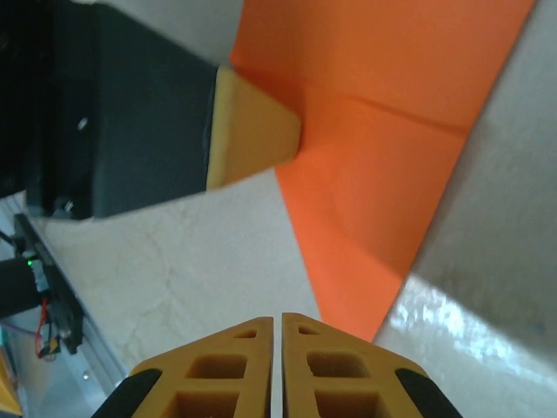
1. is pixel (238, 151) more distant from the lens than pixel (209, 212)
No
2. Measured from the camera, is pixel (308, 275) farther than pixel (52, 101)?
Yes
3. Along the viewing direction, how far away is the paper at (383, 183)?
About 11 cm
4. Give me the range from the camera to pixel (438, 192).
About 10 cm
